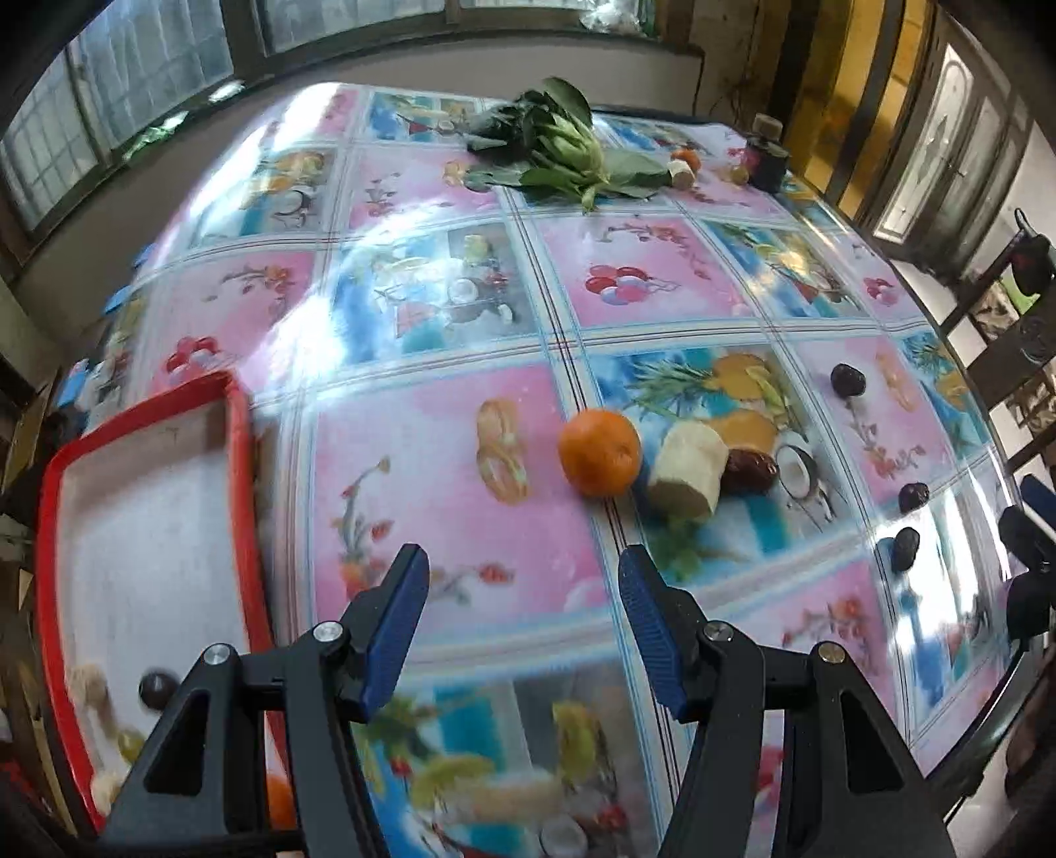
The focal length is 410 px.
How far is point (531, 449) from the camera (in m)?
0.188
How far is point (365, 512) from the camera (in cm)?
17.4
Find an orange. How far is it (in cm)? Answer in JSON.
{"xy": [599, 448], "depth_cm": 15.6}
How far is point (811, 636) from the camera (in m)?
0.143
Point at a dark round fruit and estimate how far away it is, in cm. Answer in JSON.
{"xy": [849, 383], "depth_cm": 19.7}
